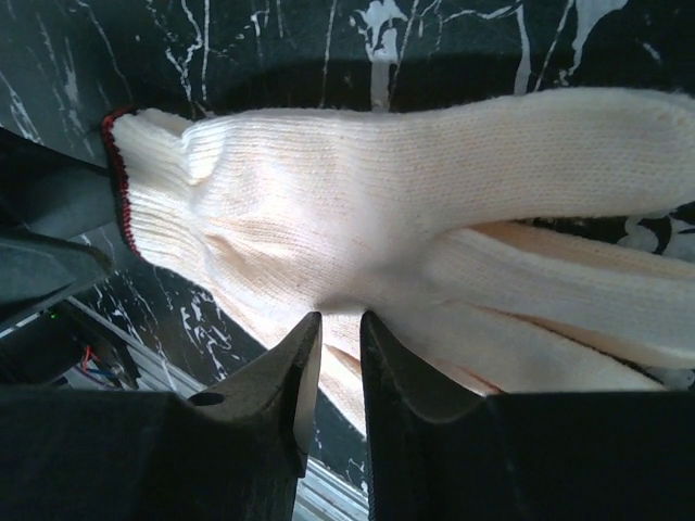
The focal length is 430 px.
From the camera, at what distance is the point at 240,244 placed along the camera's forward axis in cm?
15.9

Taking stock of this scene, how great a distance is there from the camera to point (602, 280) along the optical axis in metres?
0.092

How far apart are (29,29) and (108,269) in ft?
0.449

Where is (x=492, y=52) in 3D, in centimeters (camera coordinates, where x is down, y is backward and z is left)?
(-4.6, -9.1, -3.1)

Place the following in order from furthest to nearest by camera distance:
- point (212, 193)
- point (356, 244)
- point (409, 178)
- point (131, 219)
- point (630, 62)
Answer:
1. point (131, 219)
2. point (212, 193)
3. point (356, 244)
4. point (409, 178)
5. point (630, 62)

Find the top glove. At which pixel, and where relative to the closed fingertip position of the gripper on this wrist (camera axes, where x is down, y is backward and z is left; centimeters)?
[358,206], offset (-3.5, 3.5, -0.5)

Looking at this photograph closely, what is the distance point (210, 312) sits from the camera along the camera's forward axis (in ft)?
0.808

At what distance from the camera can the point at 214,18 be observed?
0.132m

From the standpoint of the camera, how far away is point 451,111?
0.092m

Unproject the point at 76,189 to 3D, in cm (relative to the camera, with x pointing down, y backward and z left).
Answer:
(-3.7, -20.4, 13.2)

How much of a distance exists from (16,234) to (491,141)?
0.155 m

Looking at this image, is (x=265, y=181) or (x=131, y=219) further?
(x=131, y=219)

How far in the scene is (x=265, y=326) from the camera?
186 mm

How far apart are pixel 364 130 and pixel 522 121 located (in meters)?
0.036

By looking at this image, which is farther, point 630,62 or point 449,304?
point 449,304

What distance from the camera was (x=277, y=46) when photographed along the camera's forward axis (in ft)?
0.404

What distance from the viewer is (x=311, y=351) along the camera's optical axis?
0.354ft

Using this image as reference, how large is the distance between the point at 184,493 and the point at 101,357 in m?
0.479
